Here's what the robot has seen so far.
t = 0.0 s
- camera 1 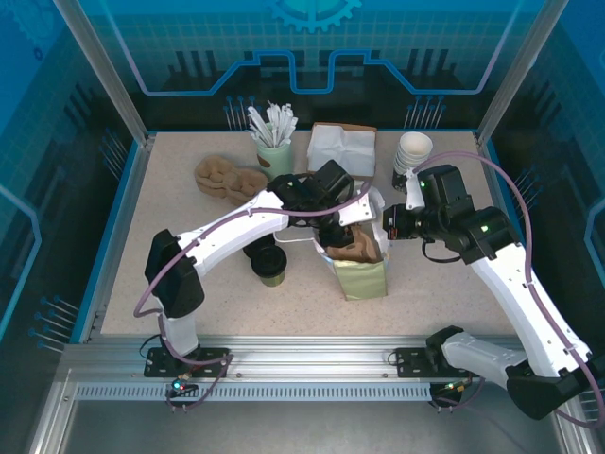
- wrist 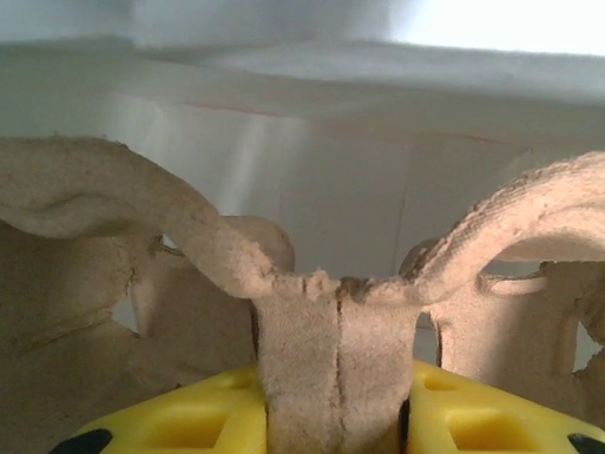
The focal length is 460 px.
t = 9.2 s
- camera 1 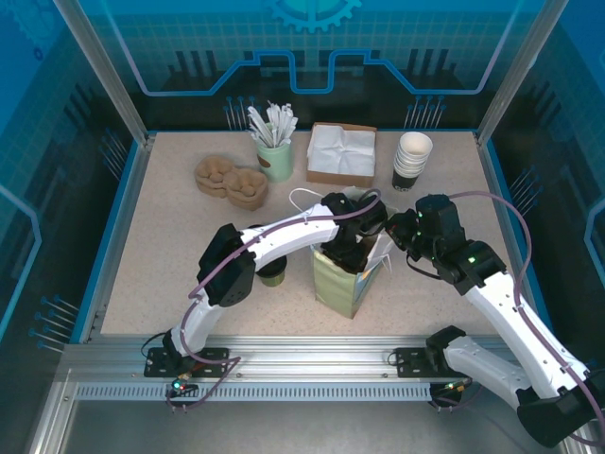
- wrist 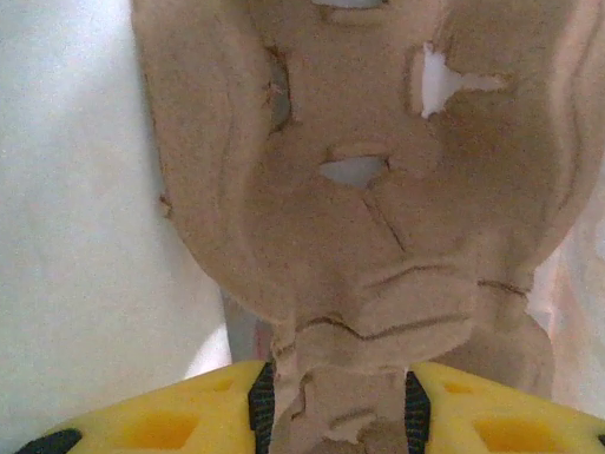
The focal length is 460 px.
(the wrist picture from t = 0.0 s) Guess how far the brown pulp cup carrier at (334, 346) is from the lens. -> 6.6 cm
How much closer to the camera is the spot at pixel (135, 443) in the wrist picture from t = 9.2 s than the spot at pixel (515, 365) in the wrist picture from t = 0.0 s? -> 4.5 cm
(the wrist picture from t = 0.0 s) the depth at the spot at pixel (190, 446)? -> 7.3 cm
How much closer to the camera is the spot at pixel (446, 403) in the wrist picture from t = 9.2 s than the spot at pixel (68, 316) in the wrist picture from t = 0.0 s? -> 4.3 cm
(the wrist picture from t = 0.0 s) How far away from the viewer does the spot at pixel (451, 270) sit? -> 6.1 cm
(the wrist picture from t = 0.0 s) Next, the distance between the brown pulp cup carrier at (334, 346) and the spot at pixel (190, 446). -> 2.9 cm
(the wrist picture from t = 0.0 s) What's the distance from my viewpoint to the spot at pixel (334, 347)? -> 6.6 cm
